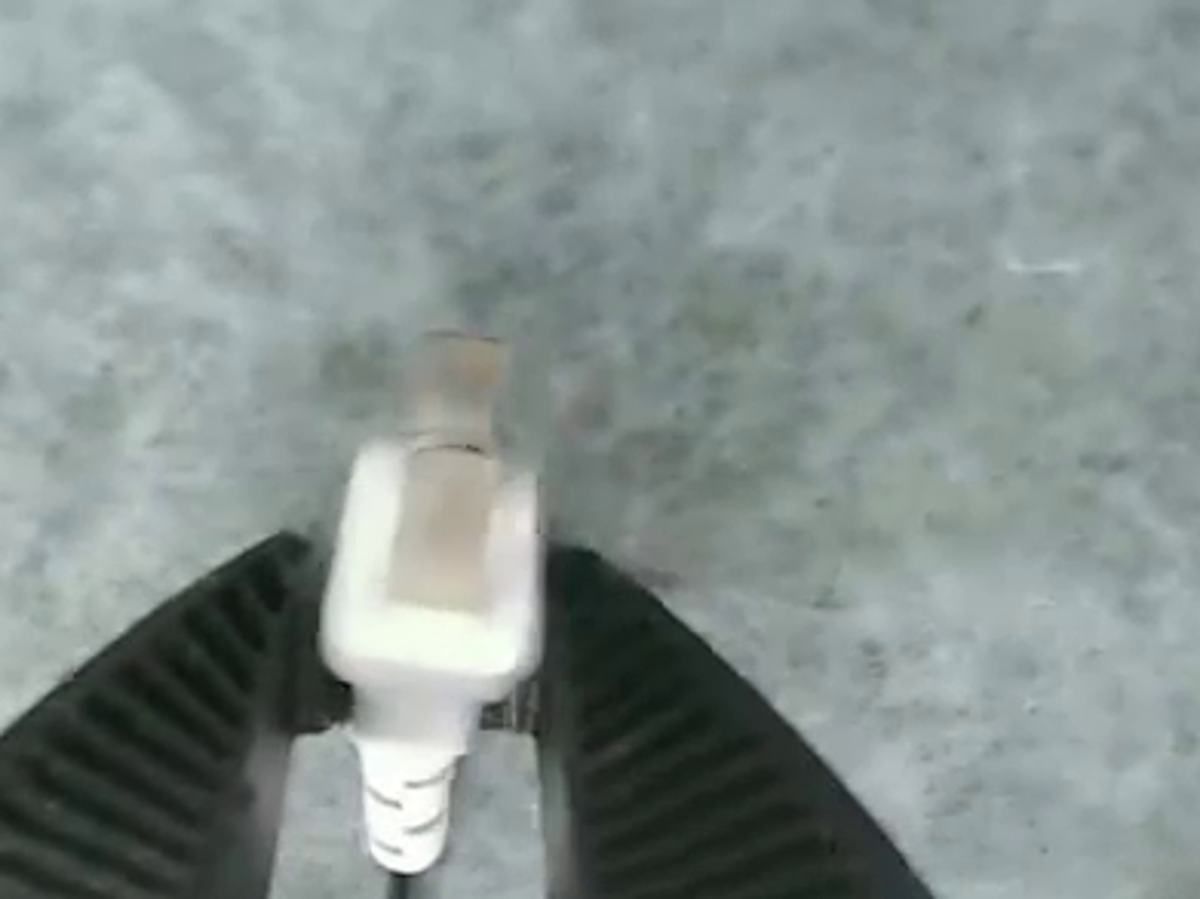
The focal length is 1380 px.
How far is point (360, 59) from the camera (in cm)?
9.4
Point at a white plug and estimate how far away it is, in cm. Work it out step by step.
Position in the image: (437, 569)
Edge pixels: (326, 602), (538, 609)
Size in pixels = sqrt((538 - 326)**2 + (609 - 602)**2) = 212 px
Physical size ~ 1.6 cm
Depth = focal length * physical size / size in pixels = 1380 * 1.6 / 212 = 10.4 cm
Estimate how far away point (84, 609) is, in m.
0.119
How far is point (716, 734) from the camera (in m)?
0.097
